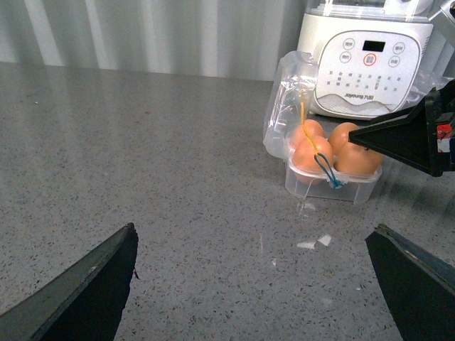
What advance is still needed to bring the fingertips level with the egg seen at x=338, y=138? ~0.232 metres.
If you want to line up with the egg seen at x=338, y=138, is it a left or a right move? Right.
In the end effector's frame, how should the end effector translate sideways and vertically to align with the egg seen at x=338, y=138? 0.123 metres to the right, 0.060 metres down.
